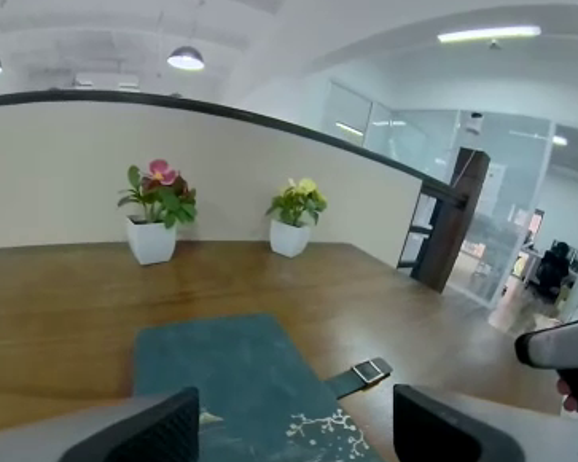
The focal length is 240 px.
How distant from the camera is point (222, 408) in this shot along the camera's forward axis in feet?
0.44

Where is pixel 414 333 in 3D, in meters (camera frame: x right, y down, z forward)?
(0.173, 0.136, 0.282)

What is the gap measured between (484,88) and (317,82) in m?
2.21

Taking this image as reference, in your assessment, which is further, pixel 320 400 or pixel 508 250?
pixel 508 250

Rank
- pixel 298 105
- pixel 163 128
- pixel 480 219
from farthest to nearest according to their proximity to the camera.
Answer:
pixel 298 105 → pixel 480 219 → pixel 163 128

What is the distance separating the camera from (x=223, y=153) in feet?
1.53

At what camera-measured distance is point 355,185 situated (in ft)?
2.12

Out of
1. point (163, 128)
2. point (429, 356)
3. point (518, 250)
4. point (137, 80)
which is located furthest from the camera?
point (137, 80)

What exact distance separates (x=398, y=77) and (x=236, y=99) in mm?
2740

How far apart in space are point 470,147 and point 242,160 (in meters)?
1.34

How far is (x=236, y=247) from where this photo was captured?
0.49 metres

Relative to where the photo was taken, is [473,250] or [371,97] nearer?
[473,250]

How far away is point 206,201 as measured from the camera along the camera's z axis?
0.47 metres

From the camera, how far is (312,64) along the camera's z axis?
2.64m

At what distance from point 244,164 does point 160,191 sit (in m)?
0.21

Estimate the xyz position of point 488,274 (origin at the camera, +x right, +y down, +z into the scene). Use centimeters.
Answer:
(246.7, 45.6, 240.2)

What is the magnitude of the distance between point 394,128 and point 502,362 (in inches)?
167.38

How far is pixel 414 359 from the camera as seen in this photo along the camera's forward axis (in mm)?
229

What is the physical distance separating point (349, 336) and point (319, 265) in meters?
0.22

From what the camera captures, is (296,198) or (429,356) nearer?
(429,356)

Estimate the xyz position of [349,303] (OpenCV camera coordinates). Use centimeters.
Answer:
(9.1, 10.7, 33.9)

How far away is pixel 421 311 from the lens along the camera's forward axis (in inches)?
13.66

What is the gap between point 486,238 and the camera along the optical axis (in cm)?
247.5
